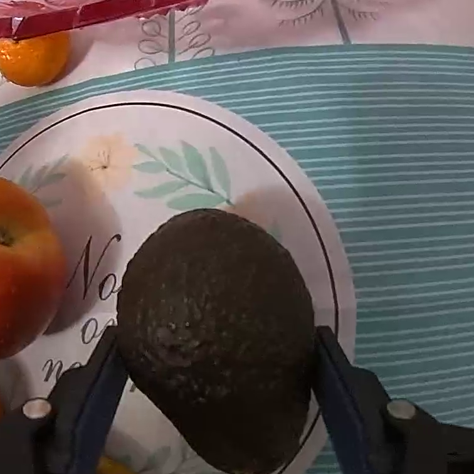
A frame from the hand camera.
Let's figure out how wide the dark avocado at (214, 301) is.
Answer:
53 mm
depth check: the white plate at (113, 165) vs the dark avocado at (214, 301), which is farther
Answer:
the white plate
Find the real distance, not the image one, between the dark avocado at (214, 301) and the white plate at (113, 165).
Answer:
95 mm
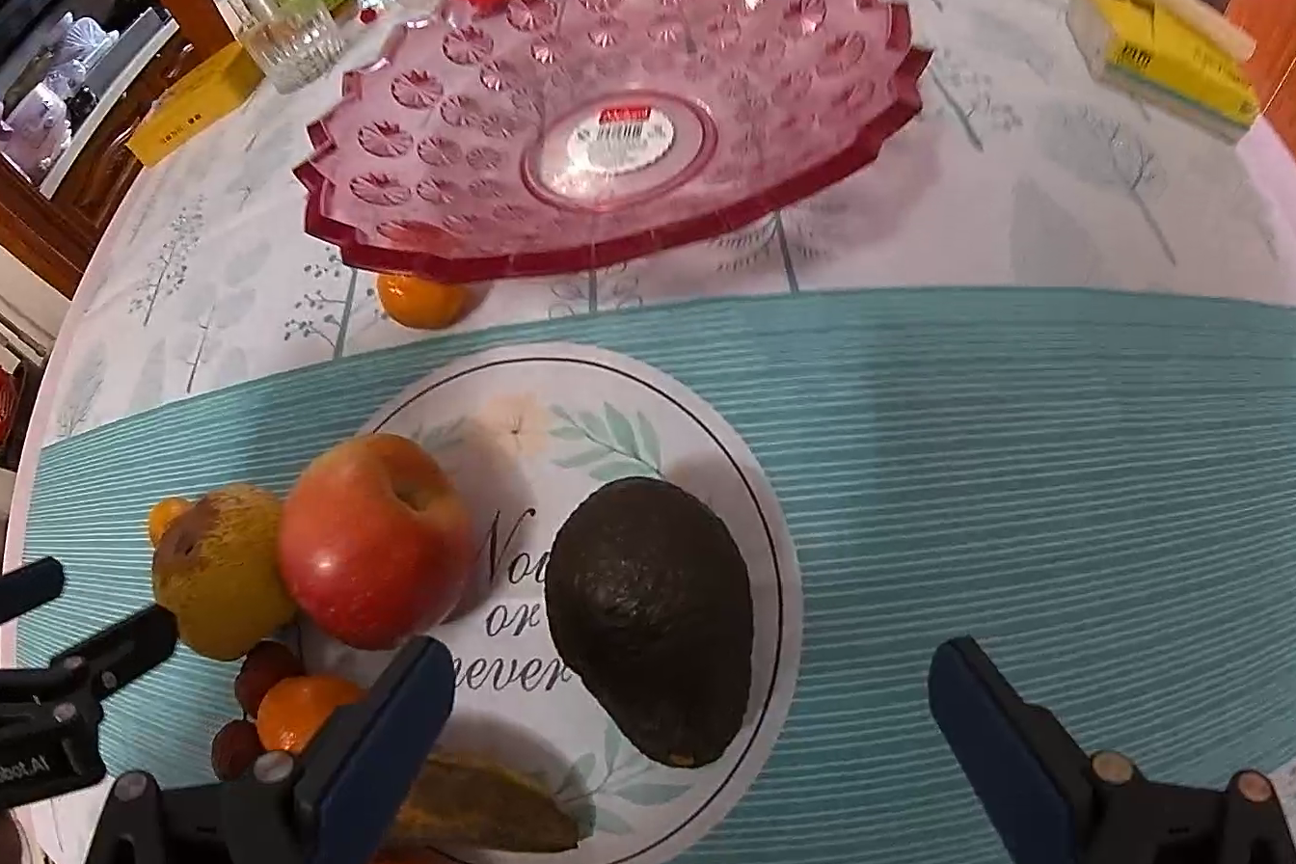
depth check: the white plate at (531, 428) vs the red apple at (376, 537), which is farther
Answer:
the white plate
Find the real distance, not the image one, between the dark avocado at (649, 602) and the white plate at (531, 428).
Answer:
102 mm
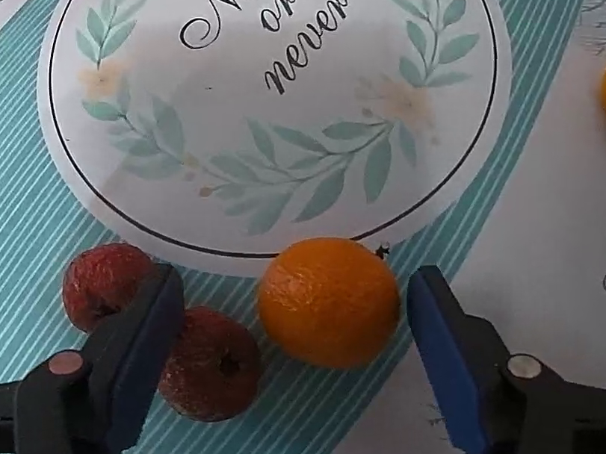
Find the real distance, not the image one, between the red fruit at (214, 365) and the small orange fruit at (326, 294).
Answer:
37 mm
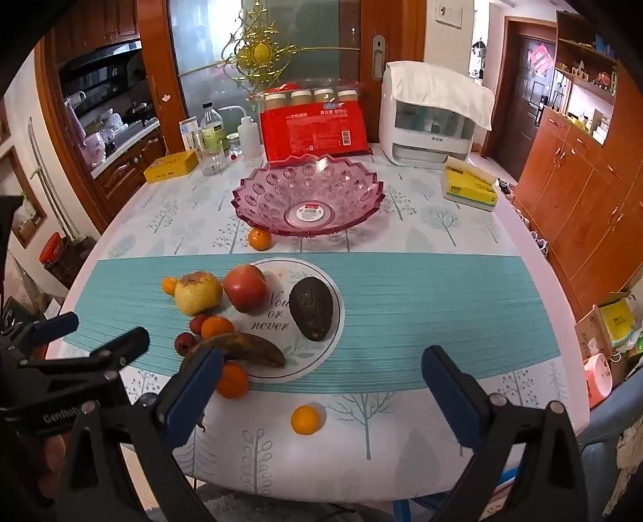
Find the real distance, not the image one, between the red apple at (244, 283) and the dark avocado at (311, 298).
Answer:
90 mm
